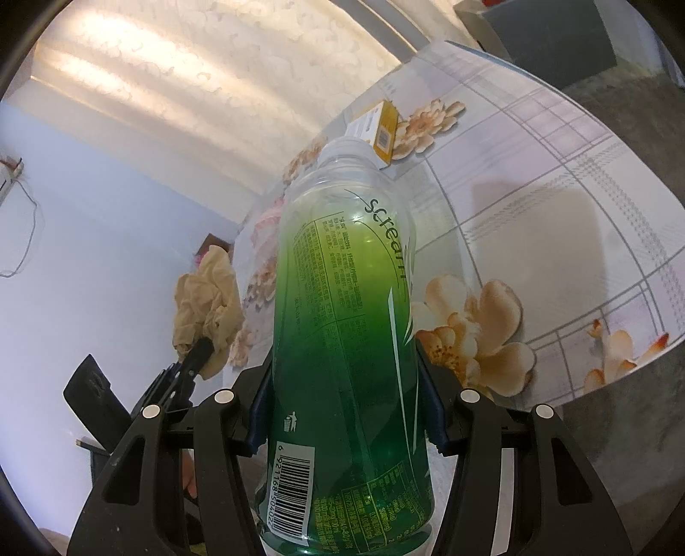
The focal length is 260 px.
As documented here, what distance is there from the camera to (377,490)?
63 mm

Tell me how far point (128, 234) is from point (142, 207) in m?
0.19

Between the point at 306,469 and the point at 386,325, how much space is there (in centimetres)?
5.6

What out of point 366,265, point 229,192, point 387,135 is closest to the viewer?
point 366,265

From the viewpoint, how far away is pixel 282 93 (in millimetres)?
860

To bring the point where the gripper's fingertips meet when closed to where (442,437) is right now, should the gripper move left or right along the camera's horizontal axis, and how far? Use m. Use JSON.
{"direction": "right", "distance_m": 0.027}

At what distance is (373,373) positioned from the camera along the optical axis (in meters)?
0.08

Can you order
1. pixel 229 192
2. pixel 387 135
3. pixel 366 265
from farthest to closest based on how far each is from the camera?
pixel 229 192 → pixel 387 135 → pixel 366 265

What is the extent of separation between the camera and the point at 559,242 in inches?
4.45

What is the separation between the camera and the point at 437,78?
0.865 ft

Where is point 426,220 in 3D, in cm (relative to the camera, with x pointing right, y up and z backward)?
(5.8, 4.8, -19.8)

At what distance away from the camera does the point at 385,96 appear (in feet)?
1.14

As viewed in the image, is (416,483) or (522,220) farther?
(522,220)

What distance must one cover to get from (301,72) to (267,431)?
1.14 m

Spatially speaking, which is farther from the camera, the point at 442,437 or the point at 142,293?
the point at 142,293

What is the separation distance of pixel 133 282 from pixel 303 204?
1.63m

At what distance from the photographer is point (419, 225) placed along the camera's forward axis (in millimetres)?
202

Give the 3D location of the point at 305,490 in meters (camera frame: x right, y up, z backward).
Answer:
(-0.015, -0.066, -0.063)

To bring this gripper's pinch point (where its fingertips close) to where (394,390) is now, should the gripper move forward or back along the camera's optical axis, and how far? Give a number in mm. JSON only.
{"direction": "back", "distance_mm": 48}

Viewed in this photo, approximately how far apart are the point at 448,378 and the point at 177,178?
1.63m

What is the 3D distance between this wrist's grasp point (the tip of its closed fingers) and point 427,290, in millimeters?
73

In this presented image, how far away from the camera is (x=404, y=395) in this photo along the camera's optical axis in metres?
0.08

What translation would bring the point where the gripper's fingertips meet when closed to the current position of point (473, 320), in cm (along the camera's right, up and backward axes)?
(6.9, 1.4, -1.1)

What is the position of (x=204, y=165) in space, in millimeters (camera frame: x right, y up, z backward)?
(-782, 615, -1148)

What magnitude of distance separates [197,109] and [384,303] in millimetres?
1334

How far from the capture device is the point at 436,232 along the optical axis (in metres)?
0.19
